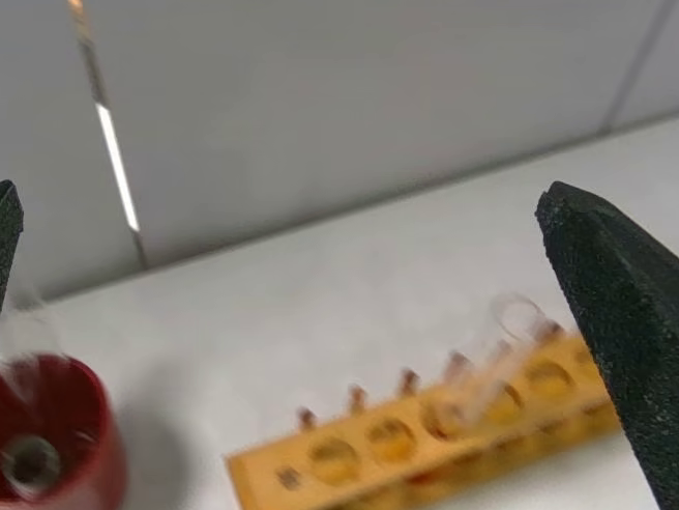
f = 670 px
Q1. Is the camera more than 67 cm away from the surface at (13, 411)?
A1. No.

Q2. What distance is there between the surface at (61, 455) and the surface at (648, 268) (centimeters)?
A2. About 35.7 cm, straight-line.

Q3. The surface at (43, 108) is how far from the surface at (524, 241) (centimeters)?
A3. Approximately 35.5 cm.

